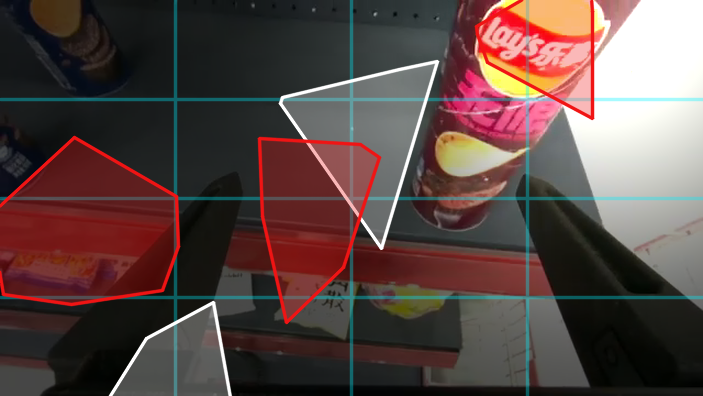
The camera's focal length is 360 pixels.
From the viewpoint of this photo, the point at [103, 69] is 34.4 centimetres away.
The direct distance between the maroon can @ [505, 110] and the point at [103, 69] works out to 36.2 centimetres.
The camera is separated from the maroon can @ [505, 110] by 17.3 centimetres.
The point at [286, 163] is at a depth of 31.9 centimetres.
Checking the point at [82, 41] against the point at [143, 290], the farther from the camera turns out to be the point at [82, 41].
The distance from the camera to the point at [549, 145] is 33.2 centimetres.
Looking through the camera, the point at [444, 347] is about 62.7 centimetres away.
